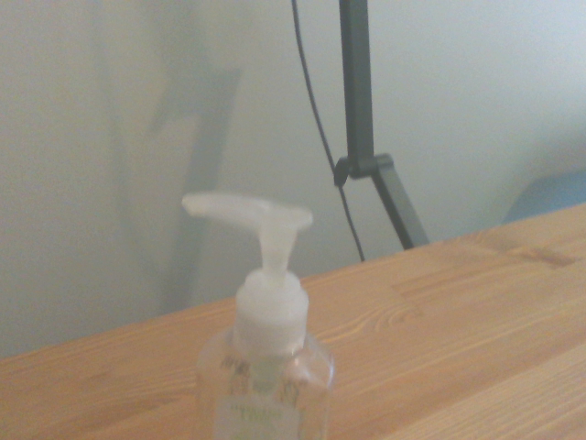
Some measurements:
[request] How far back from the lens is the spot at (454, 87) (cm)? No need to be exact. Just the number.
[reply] 86
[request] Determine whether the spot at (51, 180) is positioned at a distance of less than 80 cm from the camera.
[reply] Yep.
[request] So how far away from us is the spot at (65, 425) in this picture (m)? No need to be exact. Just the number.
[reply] 0.33
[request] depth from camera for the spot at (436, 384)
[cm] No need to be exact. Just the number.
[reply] 38
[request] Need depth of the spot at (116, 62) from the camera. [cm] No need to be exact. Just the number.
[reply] 61
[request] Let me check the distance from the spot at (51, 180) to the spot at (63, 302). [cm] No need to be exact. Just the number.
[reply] 16
